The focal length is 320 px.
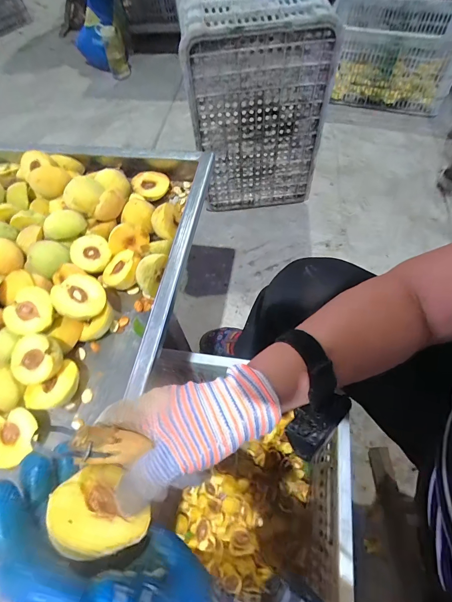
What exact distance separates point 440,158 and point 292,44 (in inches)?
34.49

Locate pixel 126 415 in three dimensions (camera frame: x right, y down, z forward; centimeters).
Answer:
(-7.4, 8.5, 24.1)

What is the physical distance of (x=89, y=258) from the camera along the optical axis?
0.462m

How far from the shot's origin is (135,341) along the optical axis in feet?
1.395

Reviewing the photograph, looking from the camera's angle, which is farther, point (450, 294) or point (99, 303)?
point (99, 303)

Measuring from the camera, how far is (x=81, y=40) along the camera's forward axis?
1698 mm

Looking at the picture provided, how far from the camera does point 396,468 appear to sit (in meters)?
0.691

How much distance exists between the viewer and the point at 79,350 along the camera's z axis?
1.367 feet

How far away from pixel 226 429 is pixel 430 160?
1.413 metres

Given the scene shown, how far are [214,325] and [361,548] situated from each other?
0.564m

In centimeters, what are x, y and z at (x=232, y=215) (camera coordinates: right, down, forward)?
(2.2, -28.9, 105.9)

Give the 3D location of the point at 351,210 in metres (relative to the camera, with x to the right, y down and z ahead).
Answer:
(0.424, -0.308, 1.060)

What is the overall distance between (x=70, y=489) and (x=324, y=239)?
933 millimetres

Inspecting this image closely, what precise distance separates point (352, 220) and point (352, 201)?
10.9 centimetres

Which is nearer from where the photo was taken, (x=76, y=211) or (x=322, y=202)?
(x=76, y=211)

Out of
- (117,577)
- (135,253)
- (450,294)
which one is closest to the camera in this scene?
(117,577)

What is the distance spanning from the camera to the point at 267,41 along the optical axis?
0.662 m

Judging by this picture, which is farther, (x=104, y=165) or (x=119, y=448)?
(x=104, y=165)

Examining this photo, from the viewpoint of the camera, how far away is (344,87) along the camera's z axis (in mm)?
1457

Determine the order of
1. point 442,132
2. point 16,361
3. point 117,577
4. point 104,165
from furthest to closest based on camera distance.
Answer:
1. point 442,132
2. point 104,165
3. point 16,361
4. point 117,577

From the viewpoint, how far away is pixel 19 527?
20.8 cm

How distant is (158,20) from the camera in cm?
198.1

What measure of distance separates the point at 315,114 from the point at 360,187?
402 mm
